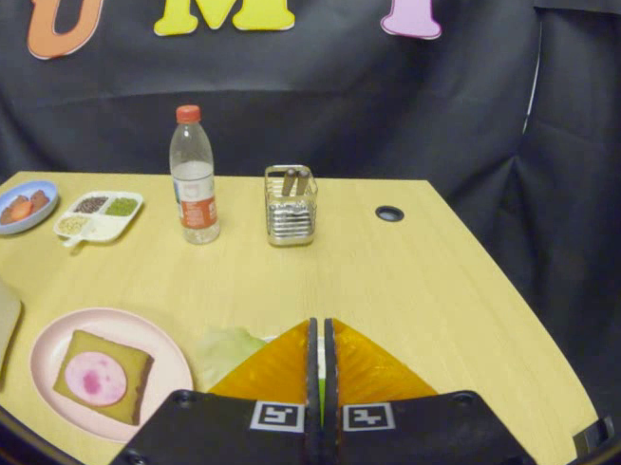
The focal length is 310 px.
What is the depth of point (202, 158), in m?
0.399
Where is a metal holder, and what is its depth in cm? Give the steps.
Pixel: (291, 206)
Endpoints: (266, 205), (315, 205)
Span in the image = 315 - 266 = 49 px
True span ≈ 7.4 cm
Distance from the camera = focal length * true span / span in the image = 310 * 7.4 / 49 = 46.8 cm
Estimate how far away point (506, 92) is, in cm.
74.7
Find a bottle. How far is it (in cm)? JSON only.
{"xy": [193, 181], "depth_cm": 39.7}
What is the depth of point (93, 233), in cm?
38.8
